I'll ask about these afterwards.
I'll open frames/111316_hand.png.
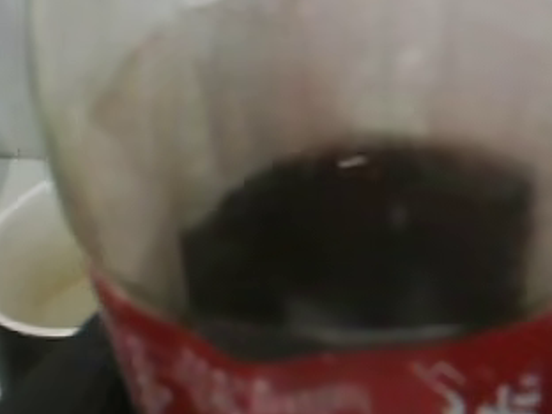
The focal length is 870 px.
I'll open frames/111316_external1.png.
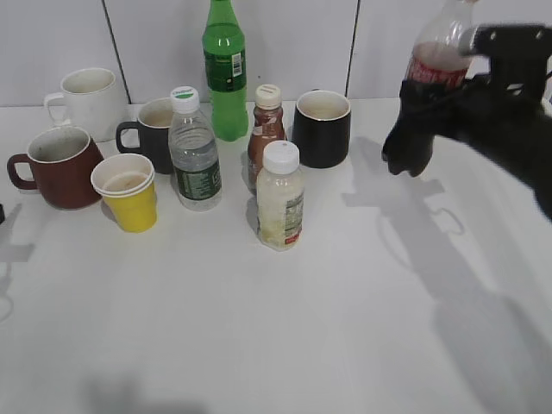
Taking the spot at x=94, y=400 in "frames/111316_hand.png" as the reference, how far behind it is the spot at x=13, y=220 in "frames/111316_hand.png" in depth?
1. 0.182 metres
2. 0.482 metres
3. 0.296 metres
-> 1
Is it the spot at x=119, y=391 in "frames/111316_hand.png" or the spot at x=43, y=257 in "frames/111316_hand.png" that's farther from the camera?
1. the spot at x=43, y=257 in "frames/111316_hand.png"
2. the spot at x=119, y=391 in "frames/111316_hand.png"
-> 1
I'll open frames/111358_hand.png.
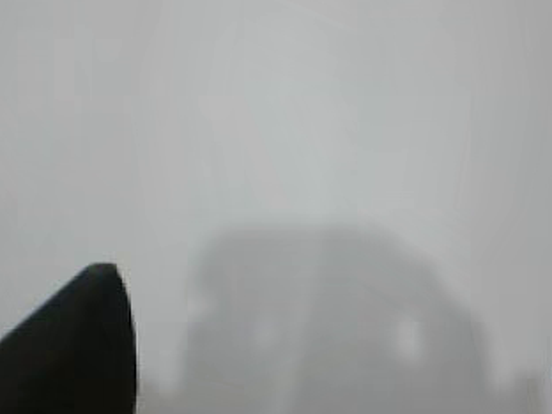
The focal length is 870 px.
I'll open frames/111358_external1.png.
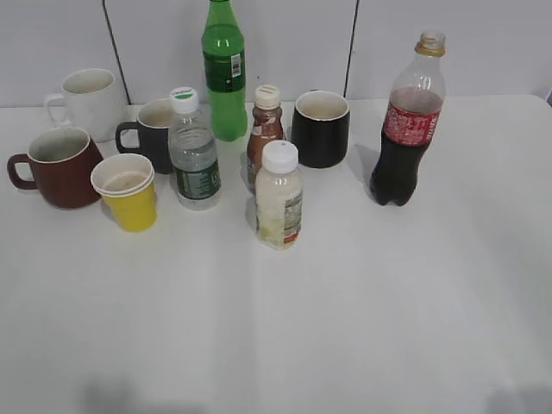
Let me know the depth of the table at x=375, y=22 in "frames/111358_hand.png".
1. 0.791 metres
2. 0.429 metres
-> 2
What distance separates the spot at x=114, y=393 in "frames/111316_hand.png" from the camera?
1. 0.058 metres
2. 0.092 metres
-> 2
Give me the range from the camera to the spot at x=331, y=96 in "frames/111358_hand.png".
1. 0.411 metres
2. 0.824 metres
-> 1
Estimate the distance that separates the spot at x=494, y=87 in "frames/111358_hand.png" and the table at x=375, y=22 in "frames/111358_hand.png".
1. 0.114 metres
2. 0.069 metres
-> 2
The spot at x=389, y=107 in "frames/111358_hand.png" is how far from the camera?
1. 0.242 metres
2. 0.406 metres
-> 2
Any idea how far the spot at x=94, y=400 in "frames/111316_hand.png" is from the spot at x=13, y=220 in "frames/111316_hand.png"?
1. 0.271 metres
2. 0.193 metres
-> 2
